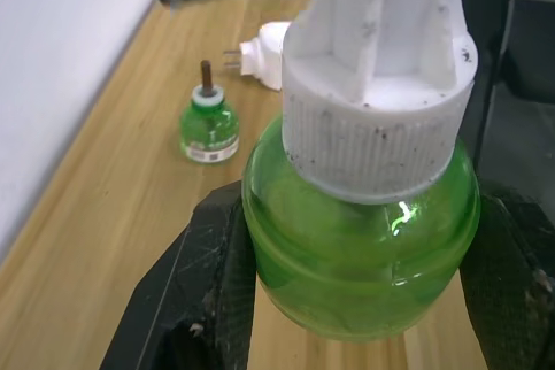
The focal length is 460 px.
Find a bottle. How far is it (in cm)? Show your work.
Position in the image: (208, 122)
Opposite edges: (184, 112), (233, 112)
Size in the image = 233 - 184 = 49 px
True size ≈ 3.6 cm
Distance from the camera = focal length * true size / size in the image = 460 * 3.6 / 49 = 33.8 cm
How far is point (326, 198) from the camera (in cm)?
6.5
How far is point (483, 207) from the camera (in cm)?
7.6
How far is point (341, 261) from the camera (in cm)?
6.8
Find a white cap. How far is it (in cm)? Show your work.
Position in the image: (382, 54)
Opposite edges: (285, 40), (472, 43)
Size in the image = sqrt((472 - 285)^2 + (43 - 40)^2) = 187 px
True size ≈ 2.4 cm
Distance from the camera = focal length * true size / size in the image = 460 * 2.4 / 187 = 5.9 cm
